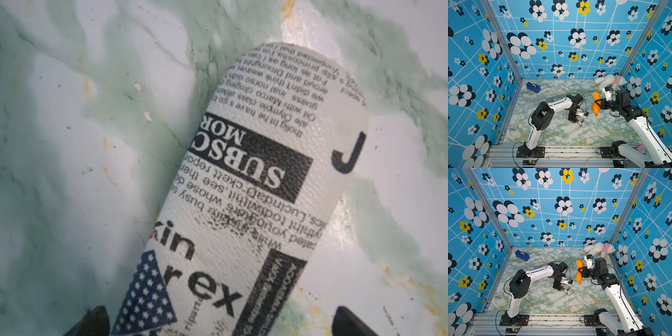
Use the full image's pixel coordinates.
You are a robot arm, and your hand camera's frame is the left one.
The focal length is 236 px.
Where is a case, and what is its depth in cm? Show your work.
Pixel: (255, 191)
Opposite edges: (164, 200), (305, 268)
Apparent span = √((305 − 164)² + (268 − 200)²) = 157 px
Real span ≈ 5.7 cm
Distance = focal length × real span / apparent span = 236 × 5.7 / 157 = 8.6 cm
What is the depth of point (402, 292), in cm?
13.3
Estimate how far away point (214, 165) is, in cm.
8.6
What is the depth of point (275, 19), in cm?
11.1
